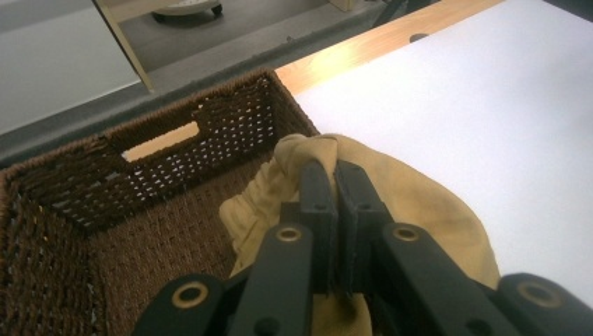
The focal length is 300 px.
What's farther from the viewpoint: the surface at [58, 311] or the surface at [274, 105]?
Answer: surface at [274, 105]
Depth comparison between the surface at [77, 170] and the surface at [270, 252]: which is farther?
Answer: surface at [77, 170]
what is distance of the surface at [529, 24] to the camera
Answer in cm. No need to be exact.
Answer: 55
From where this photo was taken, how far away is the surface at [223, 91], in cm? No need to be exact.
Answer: 31
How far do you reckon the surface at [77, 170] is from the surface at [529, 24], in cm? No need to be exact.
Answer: 73
